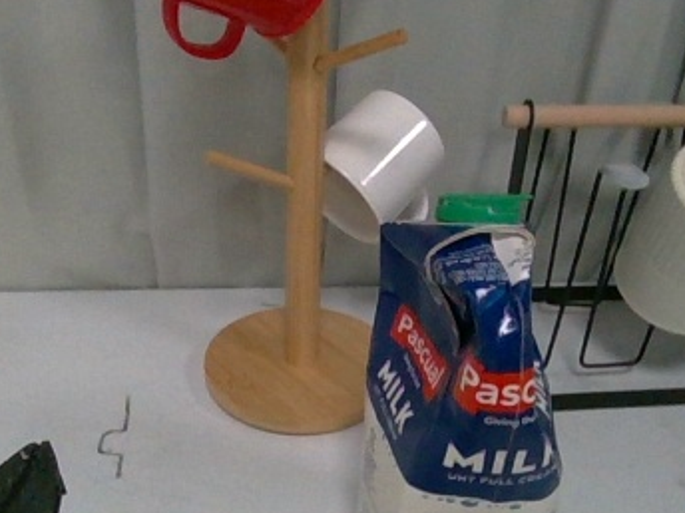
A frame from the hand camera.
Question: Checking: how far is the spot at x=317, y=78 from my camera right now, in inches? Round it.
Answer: 17 in

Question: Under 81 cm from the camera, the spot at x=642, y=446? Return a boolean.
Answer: true

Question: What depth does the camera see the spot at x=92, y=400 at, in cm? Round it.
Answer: 49 cm

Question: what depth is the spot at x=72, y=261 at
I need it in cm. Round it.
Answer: 58 cm

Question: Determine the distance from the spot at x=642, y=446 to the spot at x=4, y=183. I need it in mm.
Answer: 446 mm

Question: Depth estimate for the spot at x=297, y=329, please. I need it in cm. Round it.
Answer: 50 cm

